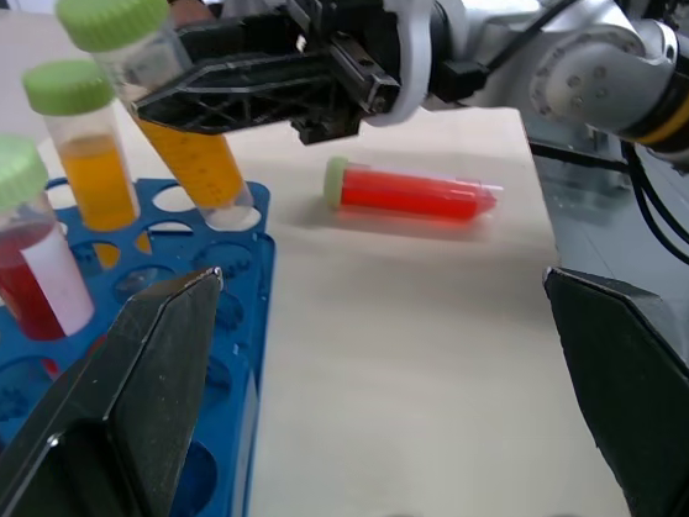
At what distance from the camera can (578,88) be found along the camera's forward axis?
23.5cm

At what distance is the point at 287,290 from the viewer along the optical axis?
27.8 cm

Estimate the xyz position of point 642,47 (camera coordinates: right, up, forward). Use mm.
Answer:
(140, 100, 226)

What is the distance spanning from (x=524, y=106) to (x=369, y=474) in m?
0.195

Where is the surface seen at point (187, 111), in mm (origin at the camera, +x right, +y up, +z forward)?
(-60, 56, 184)

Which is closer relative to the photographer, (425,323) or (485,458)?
(485,458)

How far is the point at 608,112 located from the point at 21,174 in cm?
26.0

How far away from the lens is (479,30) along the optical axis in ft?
0.714

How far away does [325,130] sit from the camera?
0.723 feet

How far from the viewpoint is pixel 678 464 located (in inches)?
2.51

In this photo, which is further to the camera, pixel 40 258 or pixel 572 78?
pixel 572 78

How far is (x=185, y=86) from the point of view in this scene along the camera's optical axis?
17.5 centimetres

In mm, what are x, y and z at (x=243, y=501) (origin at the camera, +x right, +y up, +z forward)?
(-39, -94, 186)

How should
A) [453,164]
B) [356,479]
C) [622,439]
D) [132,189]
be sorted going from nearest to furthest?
[622,439]
[356,479]
[132,189]
[453,164]

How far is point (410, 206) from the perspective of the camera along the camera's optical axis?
32.4cm

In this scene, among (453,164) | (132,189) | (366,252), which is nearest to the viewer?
(132,189)

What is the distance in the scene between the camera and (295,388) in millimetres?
230

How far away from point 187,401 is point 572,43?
0.228 meters

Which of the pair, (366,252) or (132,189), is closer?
(132,189)

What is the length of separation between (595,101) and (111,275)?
24.7 centimetres

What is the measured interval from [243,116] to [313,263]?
0.122m

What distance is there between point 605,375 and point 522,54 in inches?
7.59

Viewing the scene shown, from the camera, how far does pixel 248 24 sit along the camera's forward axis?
207 millimetres
